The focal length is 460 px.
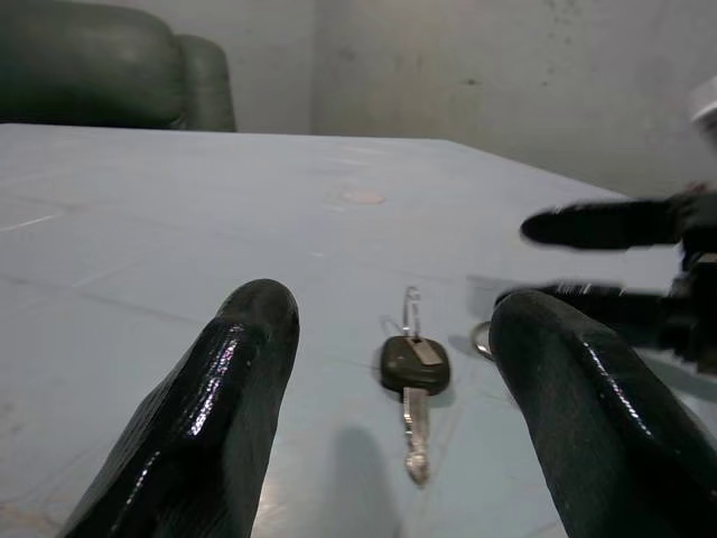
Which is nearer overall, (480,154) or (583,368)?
(583,368)

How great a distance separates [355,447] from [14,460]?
0.392 feet

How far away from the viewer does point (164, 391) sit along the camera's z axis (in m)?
0.065

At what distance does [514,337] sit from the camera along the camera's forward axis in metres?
0.094

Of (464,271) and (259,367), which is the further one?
(464,271)

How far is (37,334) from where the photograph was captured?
22.2 cm

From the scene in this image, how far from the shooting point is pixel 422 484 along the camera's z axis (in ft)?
0.540

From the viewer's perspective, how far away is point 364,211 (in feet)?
1.488

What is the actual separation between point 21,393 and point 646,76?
0.977 m

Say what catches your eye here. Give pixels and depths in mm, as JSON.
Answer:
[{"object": "black-headed key", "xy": [416, 364], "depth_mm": 214}]

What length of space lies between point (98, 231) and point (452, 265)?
0.271 meters

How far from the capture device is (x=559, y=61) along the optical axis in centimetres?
86.7

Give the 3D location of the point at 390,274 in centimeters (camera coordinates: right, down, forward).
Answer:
(1.9, 0.6, 32.2)

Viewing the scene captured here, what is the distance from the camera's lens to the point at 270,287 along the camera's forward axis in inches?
3.95

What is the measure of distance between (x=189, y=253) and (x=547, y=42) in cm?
84.4

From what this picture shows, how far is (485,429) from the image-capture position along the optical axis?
0.193 metres

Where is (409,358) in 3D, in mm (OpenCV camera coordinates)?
(22, 44, 217)

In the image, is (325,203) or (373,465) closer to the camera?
(373,465)
